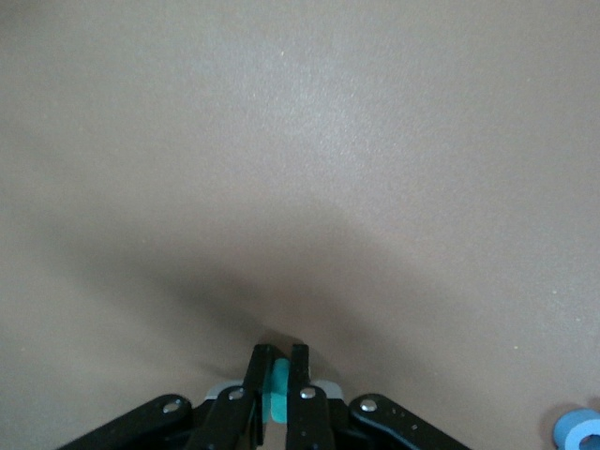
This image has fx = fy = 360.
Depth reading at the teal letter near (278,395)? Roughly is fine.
Around 0.15 metres

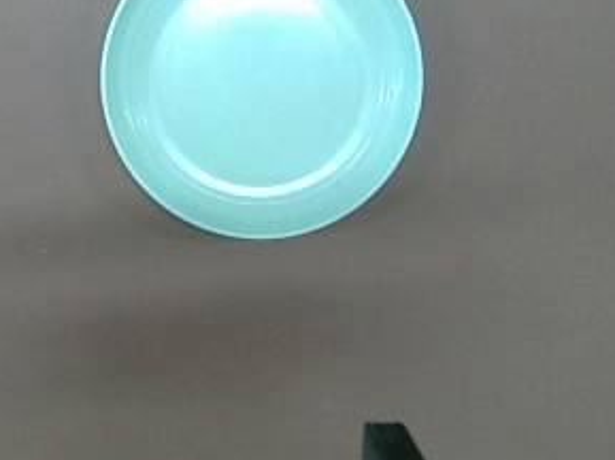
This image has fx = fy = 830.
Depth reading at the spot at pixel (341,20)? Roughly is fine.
Around 0.52 metres

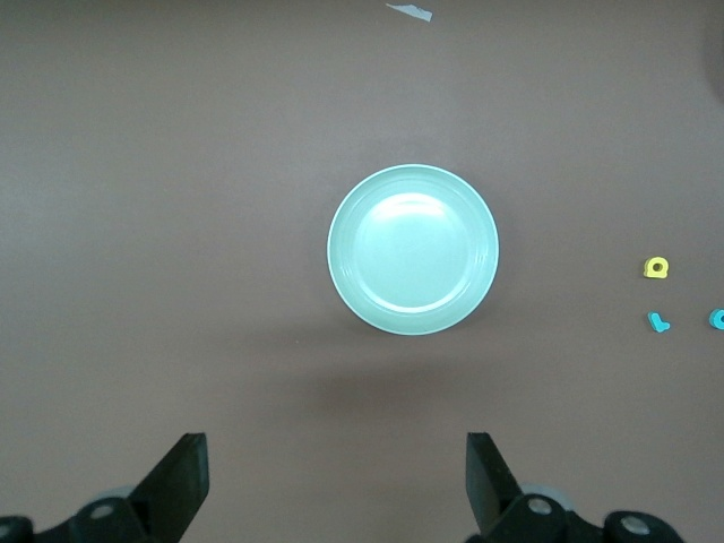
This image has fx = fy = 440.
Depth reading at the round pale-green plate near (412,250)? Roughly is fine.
Around 0.53 metres

